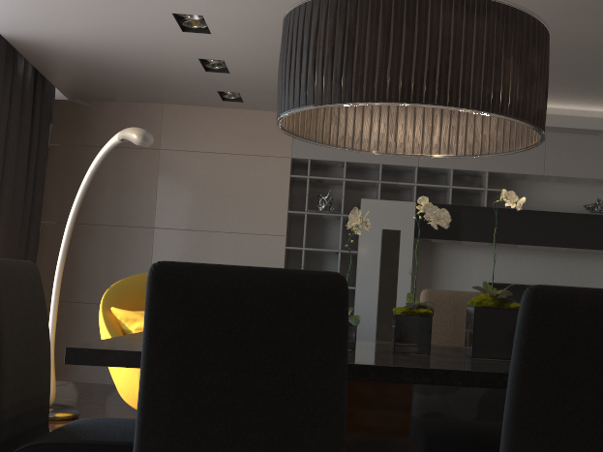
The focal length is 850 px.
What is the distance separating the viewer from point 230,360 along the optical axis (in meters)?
1.60

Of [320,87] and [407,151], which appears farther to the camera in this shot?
[407,151]

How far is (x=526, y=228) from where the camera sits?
7.50 metres

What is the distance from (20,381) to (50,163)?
5.70 m

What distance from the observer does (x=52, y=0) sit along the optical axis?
16.7ft

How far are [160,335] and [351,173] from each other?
21.1ft

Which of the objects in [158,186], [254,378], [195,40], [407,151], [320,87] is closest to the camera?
[254,378]

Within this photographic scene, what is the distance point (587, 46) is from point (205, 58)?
2.63 m

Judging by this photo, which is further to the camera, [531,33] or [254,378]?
[531,33]

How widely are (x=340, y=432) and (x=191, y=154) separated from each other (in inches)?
246

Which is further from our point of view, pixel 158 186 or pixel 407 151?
pixel 158 186

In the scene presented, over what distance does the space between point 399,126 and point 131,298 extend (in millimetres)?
3779

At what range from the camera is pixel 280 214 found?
24.9 feet

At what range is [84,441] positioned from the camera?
2.32 m

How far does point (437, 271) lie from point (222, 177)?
2.16 meters

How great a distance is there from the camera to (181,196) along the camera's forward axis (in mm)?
7644

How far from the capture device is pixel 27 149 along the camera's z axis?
7.08 m

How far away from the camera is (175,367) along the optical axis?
1607mm

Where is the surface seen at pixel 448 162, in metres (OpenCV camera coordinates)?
(1.32, -0.57, 7.58)

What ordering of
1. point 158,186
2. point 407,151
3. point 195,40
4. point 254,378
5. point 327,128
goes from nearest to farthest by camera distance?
point 254,378 → point 327,128 → point 407,151 → point 195,40 → point 158,186

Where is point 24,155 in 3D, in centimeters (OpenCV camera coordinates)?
(-219, -56, 705)

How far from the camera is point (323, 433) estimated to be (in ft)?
5.25

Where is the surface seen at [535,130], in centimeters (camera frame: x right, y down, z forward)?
(65, -27, 233)
